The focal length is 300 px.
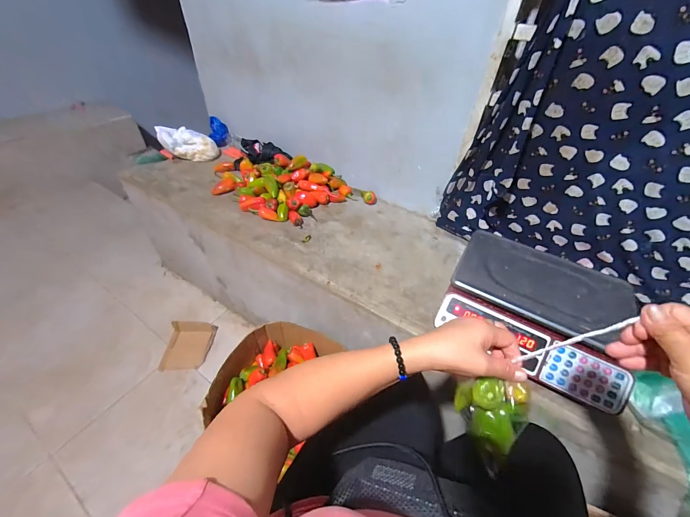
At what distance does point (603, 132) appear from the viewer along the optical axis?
0.607 meters

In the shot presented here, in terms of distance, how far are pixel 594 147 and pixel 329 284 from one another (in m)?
0.656

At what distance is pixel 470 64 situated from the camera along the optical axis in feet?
2.271

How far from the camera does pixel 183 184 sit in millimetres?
1034

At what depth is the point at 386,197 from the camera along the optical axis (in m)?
1.038

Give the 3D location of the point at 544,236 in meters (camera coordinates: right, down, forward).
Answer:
(0.534, -0.059, 0.792)

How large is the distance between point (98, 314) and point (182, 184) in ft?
2.353

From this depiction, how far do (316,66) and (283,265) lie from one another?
0.623 meters

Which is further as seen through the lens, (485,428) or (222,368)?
(222,368)

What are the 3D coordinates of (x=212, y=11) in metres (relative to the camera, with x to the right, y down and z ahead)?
(-0.436, -0.811, 0.971)

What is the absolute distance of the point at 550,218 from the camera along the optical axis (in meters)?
0.762

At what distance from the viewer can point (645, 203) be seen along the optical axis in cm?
64.2

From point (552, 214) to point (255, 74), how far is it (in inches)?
40.78

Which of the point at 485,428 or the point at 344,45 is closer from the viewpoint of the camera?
the point at 485,428

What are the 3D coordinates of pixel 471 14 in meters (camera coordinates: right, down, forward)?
(0.272, -0.524, 0.636)

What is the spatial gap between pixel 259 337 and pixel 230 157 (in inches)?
29.07

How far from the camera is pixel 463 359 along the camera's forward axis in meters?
0.329

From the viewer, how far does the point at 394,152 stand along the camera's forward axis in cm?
92.6

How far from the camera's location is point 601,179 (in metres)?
0.654

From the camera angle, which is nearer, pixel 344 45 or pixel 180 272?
pixel 344 45

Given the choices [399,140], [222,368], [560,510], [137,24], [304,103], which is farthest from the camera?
[137,24]

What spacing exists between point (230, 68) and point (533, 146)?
101.7 cm

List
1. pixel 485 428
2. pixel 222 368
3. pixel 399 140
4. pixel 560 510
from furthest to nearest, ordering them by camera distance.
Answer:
pixel 399 140
pixel 222 368
pixel 560 510
pixel 485 428
